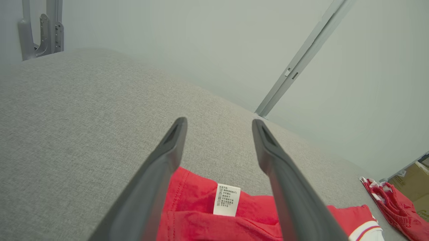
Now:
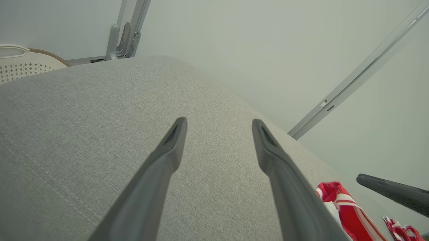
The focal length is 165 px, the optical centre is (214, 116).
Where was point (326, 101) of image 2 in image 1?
[289, 69]
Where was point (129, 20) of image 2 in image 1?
[44, 11]
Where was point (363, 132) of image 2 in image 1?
[329, 94]
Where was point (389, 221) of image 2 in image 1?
[366, 181]
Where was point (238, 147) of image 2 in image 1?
[188, 152]
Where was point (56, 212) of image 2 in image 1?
out of view
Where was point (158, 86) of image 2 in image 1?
[60, 94]
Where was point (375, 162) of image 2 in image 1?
[343, 121]
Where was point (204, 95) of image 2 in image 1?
[139, 90]
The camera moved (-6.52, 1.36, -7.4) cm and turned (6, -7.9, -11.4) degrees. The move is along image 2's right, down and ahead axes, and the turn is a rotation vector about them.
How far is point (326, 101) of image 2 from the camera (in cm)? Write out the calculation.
Match in image 1: (289, 69)
Lens distortion: small
With the camera's turn undone = (289, 69) rotated by (-6, 7.9, 11.4) degrees = (323, 103)
Parallax in x = 323 − 326 = -3 px, too small to triangulate
Estimated depth ≈ 71.7 cm
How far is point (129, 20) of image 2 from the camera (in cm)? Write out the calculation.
Match in image 1: (44, 11)
Lens distortion: too large to triangulate
Estimated depth ≈ 74.0 cm
